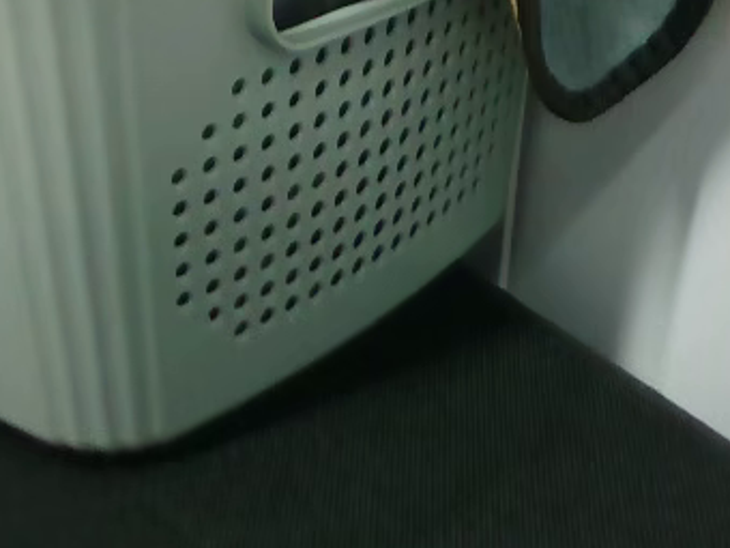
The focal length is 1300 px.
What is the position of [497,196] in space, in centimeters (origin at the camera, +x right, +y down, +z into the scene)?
(5.1, -3.0, 49.9)

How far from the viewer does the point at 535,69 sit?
1.249 feet

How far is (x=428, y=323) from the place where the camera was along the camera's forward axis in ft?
1.536

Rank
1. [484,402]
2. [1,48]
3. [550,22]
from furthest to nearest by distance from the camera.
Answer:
[484,402]
[550,22]
[1,48]

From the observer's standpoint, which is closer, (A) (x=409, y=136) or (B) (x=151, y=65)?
(B) (x=151, y=65)

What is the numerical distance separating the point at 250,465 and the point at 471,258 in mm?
175

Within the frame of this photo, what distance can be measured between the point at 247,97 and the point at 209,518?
12.3cm

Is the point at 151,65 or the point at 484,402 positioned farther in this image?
the point at 484,402

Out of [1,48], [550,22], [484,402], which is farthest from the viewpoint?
[484,402]

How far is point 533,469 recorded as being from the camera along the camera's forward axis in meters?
0.401

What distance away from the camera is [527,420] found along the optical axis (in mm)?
422

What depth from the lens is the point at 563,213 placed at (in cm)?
51.9

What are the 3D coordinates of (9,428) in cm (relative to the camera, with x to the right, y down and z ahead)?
(-11.1, 4.9, 41.2)

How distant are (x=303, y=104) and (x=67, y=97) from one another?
2.95 inches

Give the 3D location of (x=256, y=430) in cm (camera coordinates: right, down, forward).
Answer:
(-3.5, 5.0, 41.4)

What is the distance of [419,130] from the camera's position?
423mm

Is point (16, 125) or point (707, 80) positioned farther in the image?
point (707, 80)

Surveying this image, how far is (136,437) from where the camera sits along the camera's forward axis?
390 mm

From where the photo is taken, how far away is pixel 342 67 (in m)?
0.376

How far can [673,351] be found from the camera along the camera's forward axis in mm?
490

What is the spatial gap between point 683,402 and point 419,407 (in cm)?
12.3

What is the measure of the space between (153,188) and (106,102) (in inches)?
1.19

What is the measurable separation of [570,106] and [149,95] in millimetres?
134
